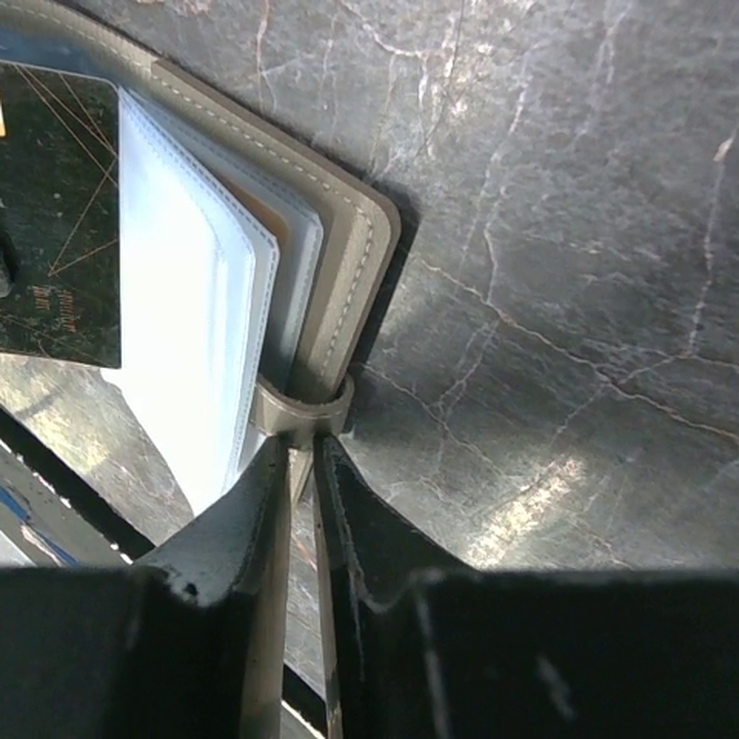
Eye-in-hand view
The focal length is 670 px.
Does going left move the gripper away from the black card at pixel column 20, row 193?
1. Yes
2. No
2. No
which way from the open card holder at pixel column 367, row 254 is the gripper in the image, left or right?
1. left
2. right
1. left
